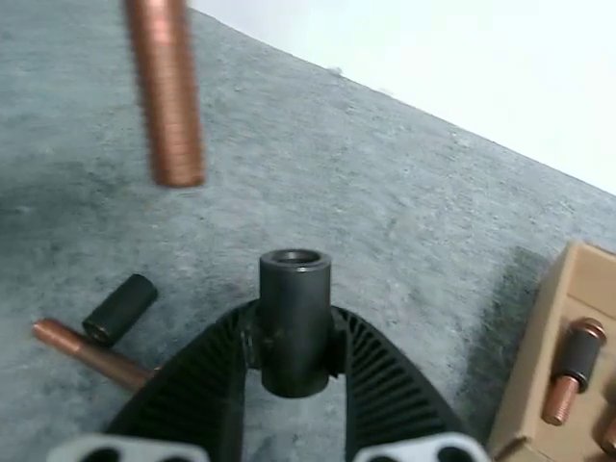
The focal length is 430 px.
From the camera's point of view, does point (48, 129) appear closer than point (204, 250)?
No

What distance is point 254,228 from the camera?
27.8 centimetres

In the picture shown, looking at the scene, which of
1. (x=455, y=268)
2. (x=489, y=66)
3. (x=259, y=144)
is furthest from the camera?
(x=489, y=66)

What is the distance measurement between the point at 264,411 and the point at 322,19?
39.7 cm

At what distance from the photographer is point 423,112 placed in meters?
0.45

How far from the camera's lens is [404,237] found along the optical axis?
0.30 meters

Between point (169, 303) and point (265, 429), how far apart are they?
0.08m

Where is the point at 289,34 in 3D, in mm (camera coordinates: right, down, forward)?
(-33, -218, 480)

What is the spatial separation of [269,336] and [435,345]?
0.15 metres

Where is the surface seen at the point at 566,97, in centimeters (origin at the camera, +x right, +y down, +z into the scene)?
(21.6, -11.7, 38.1)

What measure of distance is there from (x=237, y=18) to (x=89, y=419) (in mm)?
455

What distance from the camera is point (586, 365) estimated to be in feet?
0.75

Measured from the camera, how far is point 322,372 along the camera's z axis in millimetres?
118

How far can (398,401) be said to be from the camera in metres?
0.09

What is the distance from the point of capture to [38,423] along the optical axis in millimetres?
175

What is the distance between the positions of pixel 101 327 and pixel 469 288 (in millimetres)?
210

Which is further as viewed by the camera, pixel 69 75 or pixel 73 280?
pixel 69 75

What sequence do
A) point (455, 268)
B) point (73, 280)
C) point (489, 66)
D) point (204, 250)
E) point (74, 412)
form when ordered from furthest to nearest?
point (489, 66) → point (455, 268) → point (204, 250) → point (73, 280) → point (74, 412)

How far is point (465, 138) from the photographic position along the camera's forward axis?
1.388 ft

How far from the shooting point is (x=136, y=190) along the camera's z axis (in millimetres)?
282

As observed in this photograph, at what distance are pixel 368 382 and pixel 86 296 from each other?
18.0 centimetres

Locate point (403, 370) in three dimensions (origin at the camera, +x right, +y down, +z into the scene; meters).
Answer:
(0.019, 0.031, 0.097)

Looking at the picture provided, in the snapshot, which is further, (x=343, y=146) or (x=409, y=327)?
(x=343, y=146)
